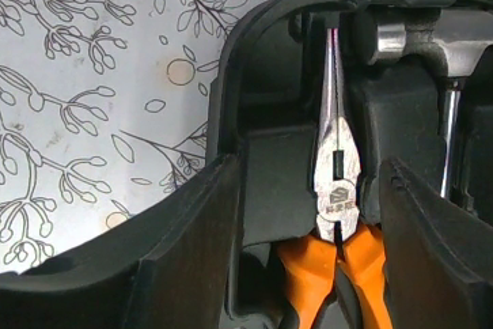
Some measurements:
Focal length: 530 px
A bar sliding in from the left side of the image would reach which one last, the pliers at pixel 336,203 or the hammer at pixel 454,40? Answer: The hammer.
Dragging the mouse pointer from the pliers at pixel 336,203 to the hammer at pixel 454,40 in this image, which way would it move, left or right? Answer: Right.
If the photo is rotated 90 degrees clockwise, which ends up farther left: the pliers at pixel 336,203 or the hammer at pixel 454,40? Answer: The pliers.
